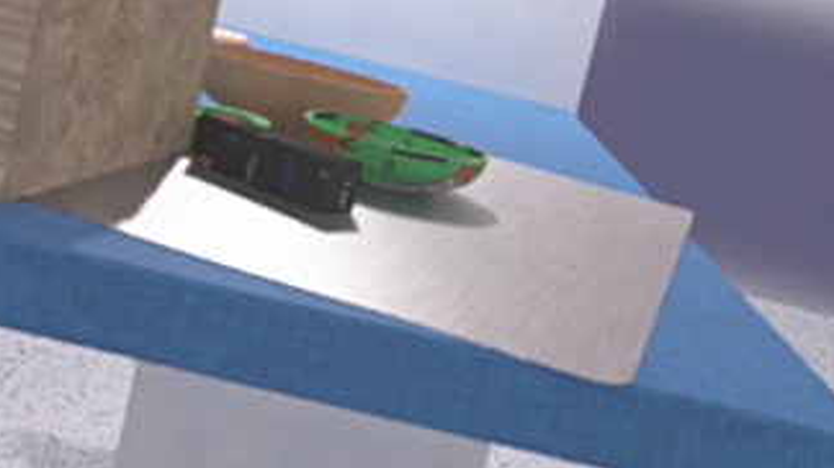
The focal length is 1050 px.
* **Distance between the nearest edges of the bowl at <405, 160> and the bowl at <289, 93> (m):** 0.009 meters
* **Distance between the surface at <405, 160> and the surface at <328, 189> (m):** 0.078 meters
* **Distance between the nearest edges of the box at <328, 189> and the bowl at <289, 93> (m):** 0.092 meters
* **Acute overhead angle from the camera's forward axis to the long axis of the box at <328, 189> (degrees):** 55°
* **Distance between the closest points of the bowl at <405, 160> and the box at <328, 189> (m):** 0.040 meters
